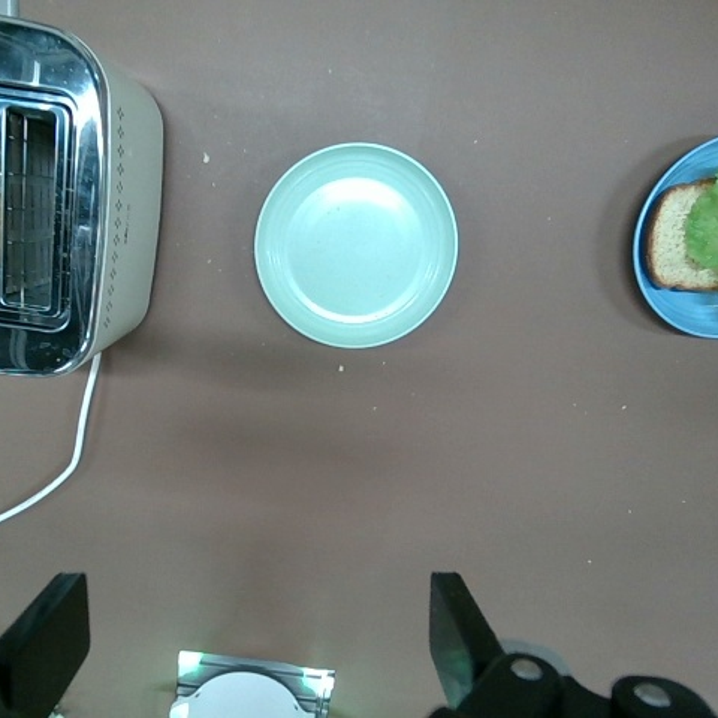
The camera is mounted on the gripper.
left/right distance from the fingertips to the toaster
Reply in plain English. 14.7 cm left, roughly.
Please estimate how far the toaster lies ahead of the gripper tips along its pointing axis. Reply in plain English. Close to 25.2 cm.
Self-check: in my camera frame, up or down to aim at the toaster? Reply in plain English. Camera frame says up.
